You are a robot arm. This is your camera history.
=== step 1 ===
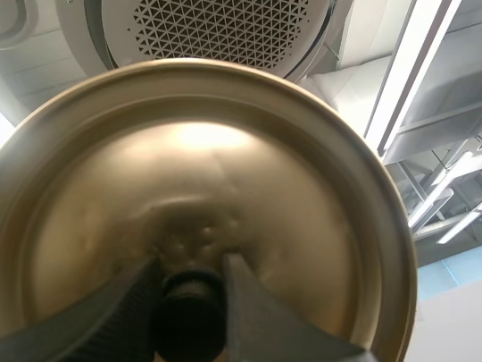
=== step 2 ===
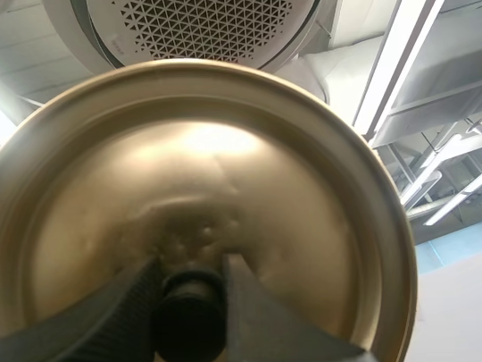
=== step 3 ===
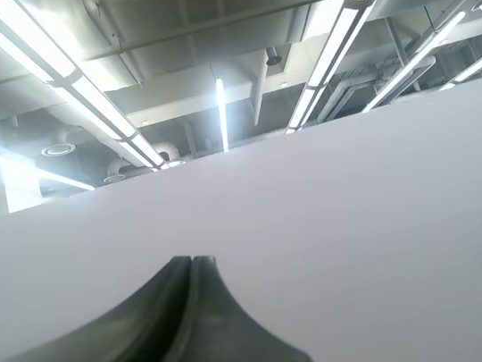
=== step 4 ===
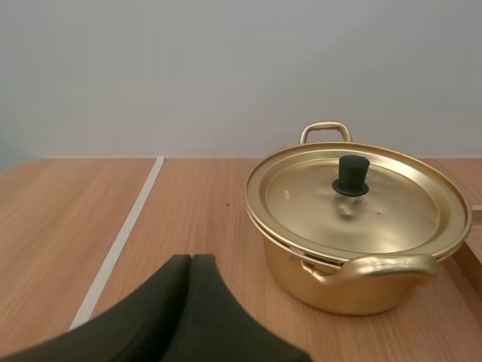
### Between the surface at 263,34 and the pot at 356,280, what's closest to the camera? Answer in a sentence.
It's the pot at 356,280.

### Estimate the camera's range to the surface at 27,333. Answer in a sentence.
That's 0.25 m.

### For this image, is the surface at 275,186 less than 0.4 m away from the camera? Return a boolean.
True

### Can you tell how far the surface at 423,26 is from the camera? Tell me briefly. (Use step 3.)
Looks like 3.89 m.

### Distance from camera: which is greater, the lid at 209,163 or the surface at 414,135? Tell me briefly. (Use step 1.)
Looks like the surface at 414,135.

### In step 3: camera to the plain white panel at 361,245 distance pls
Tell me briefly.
Approximately 0.56 m.

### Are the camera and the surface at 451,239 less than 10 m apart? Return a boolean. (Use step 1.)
True

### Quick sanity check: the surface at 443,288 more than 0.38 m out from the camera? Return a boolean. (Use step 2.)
True

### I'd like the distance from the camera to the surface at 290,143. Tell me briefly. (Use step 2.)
0.14 m from the camera.

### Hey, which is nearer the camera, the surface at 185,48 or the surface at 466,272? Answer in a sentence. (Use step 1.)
It looks like the surface at 185,48 is nearer.

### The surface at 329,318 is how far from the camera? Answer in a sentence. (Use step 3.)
That's 0.54 m.

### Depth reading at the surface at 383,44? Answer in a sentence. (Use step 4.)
The surface at 383,44 sits about 0.41 m away.

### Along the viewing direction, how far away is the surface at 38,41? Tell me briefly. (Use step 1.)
Approximately 1.77 m.

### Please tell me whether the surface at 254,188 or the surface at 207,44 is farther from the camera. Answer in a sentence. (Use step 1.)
The surface at 207,44 is further away.

